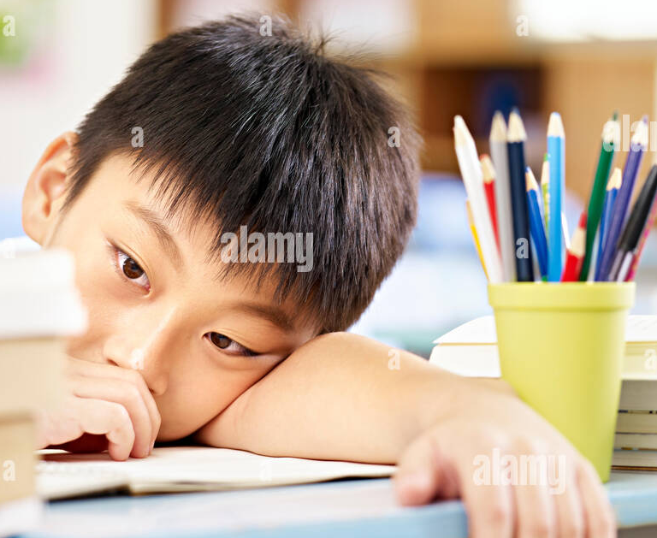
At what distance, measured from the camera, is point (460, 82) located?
5087mm

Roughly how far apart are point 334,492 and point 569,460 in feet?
0.36

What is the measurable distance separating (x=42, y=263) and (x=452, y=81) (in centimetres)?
465

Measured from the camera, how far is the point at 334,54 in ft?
3.56

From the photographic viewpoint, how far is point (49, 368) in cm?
51

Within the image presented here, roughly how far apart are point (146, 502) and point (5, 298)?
0.14m

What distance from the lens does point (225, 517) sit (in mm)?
551

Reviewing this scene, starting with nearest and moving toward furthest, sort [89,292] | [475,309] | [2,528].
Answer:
[2,528] → [89,292] → [475,309]

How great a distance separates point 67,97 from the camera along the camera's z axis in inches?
196

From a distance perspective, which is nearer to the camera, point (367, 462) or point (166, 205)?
point (367, 462)

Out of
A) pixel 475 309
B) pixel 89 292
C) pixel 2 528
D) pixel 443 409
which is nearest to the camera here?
pixel 2 528

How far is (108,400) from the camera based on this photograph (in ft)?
2.48

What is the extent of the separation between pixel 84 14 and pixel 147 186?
430cm

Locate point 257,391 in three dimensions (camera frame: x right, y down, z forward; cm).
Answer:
(-5, 8, 86)

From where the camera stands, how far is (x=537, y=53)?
4.83 meters

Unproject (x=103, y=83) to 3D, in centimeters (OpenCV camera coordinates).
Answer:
(-88, -72, 514)

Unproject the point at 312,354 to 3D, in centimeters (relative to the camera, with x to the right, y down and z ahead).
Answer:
(-1, 6, 86)

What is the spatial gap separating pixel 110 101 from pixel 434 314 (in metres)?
1.51

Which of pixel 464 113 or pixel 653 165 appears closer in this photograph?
pixel 653 165

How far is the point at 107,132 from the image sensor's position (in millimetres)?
1015

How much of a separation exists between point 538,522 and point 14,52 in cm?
446

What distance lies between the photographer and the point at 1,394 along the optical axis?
50 centimetres

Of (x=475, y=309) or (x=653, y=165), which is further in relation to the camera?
(x=475, y=309)
